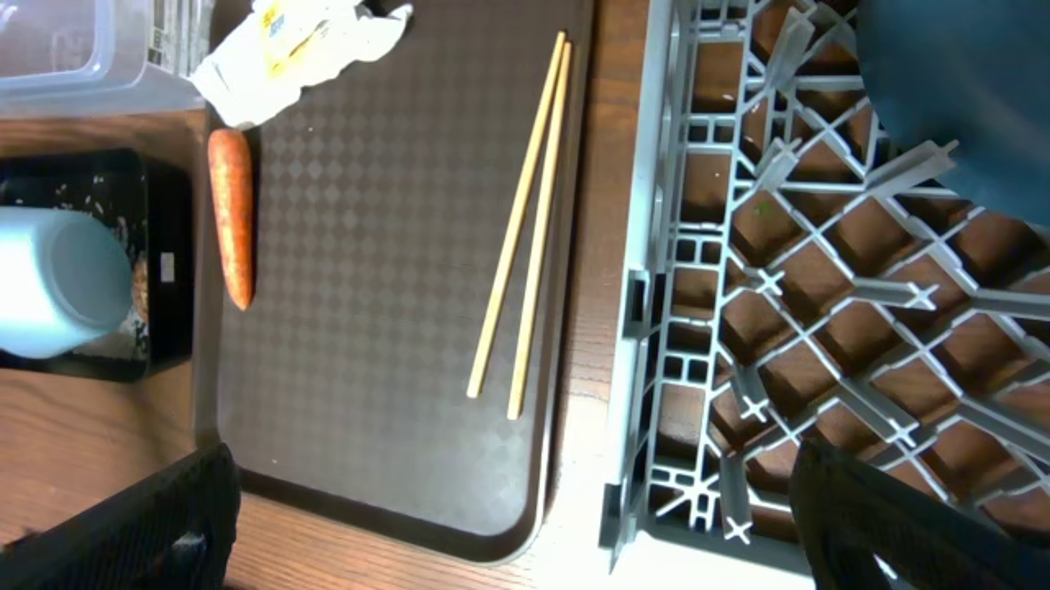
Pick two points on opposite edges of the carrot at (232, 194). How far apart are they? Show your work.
Actual size: about 13.4 cm
Edges: (226, 130), (244, 308)
Size in the image = sqrt((244 - 226)^2 + (308 - 130)^2) = 179 px
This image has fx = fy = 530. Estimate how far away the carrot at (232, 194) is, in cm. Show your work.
Distance from the camera = focal length * actual size / size in the image = 530 * 13.4 / 179 = 39.7 cm
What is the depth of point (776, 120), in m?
0.29
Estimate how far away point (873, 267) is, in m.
0.28
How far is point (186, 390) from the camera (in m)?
0.45
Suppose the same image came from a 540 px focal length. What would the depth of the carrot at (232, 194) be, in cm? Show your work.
Distance from the camera = focal length * actual size / size in the image = 540 * 13.4 / 179 = 40.4 cm
